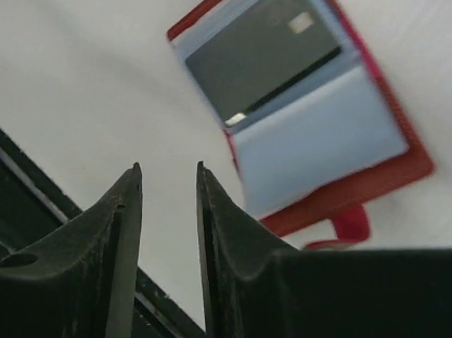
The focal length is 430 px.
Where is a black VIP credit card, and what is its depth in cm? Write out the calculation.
Position in the image: (278, 41)
Edge pixels: (203, 90), (317, 13)
Span in the image = sqrt((317 - 203)^2 + (90 - 13)^2) = 138 px
Actual span ≈ 8.4 cm
Distance from the camera = focal length * actual span / span in the image = 430 * 8.4 / 138 = 26.2 cm
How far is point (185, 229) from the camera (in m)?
0.318
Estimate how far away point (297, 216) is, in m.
0.243
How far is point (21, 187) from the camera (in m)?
0.397
